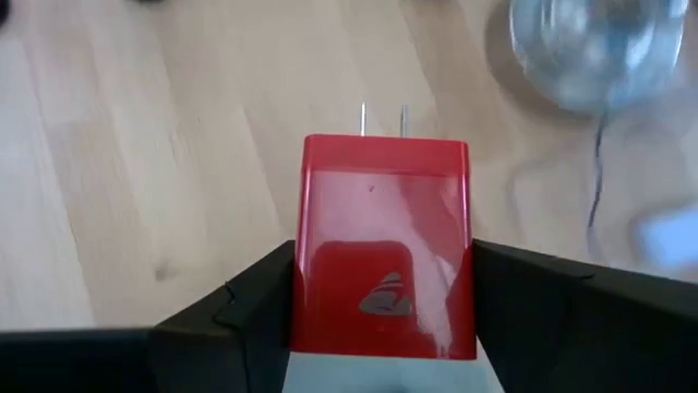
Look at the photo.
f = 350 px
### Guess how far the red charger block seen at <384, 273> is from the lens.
~0.086 meters

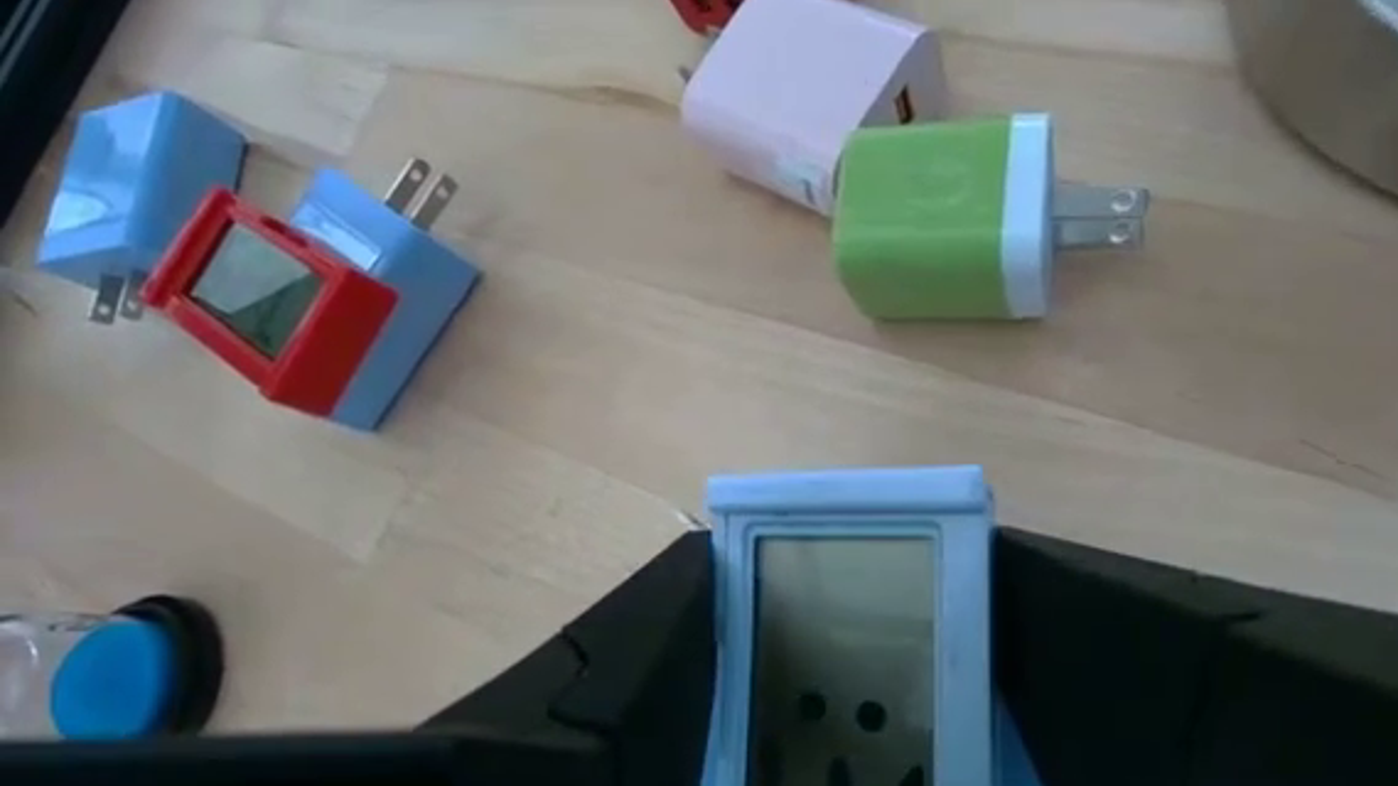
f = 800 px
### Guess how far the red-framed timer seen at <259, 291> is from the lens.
~0.187 meters

